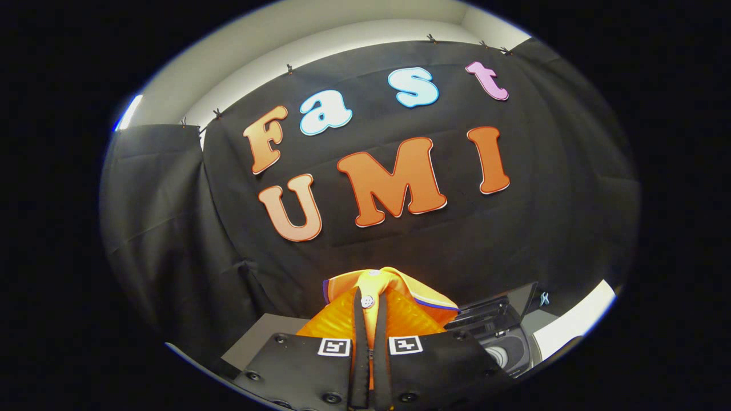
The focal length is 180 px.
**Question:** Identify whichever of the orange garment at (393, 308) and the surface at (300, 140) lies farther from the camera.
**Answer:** The surface at (300, 140)

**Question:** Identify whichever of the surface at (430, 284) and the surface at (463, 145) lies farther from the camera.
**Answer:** The surface at (430, 284)

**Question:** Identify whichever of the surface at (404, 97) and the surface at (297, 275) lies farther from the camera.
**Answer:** The surface at (297, 275)

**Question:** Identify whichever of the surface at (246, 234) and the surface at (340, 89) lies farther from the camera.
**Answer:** The surface at (246, 234)

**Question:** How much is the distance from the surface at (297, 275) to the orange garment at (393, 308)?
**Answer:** 947 millimeters

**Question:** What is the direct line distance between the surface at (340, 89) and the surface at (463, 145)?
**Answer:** 607 millimeters

